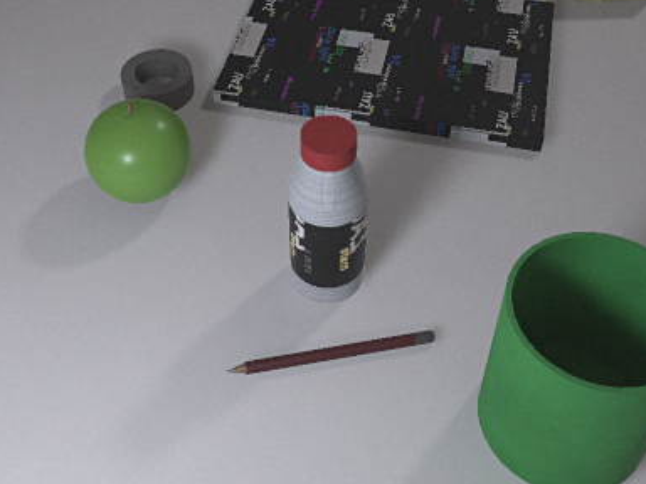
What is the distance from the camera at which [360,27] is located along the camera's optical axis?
69.9 cm

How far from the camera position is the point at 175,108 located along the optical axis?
0.653 meters

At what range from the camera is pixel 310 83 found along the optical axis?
2.156ft

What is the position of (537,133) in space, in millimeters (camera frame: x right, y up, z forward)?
(148, 75, 624)

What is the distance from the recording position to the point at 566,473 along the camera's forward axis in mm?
455

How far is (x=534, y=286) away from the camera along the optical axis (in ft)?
1.550

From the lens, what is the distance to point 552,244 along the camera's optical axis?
44.9 cm

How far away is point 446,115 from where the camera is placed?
0.636 metres

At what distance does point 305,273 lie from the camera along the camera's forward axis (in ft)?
1.743

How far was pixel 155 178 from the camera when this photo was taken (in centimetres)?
56.1

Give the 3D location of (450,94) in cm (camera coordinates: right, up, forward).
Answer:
(9.1, 10.6, 64.9)
